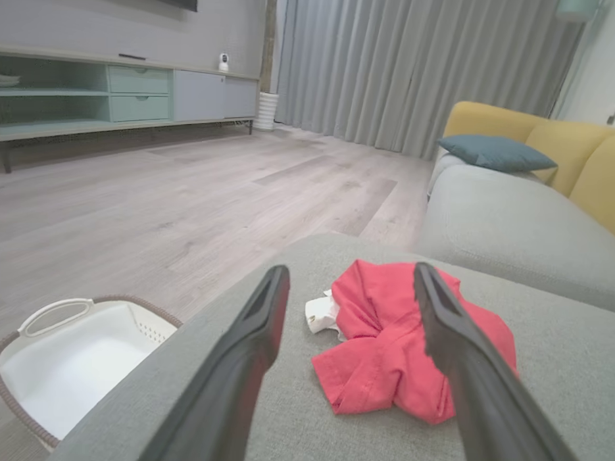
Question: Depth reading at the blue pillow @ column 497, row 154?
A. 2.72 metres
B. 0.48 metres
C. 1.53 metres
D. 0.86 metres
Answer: C

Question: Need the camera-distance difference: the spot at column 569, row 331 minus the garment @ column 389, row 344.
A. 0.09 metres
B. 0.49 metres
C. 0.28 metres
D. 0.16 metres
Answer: A

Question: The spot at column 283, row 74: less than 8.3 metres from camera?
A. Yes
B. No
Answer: A

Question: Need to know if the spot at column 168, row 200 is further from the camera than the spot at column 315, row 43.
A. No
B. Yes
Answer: A

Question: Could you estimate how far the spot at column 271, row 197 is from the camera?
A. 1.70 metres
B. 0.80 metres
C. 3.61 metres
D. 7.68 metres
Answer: A

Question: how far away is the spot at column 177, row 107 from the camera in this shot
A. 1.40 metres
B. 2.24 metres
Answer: B

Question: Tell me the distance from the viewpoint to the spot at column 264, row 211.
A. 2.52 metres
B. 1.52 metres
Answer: B

